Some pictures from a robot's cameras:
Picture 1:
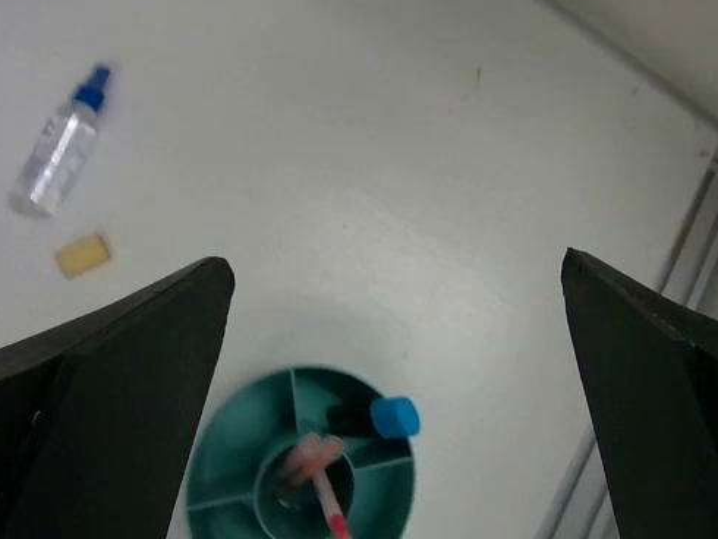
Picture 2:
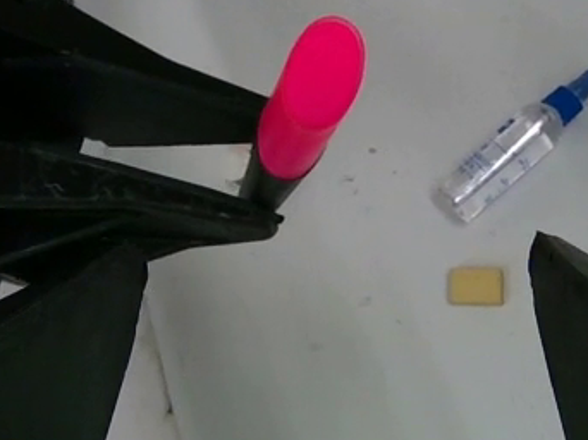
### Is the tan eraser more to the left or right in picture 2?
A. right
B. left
A.

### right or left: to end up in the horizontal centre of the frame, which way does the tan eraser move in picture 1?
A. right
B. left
A.

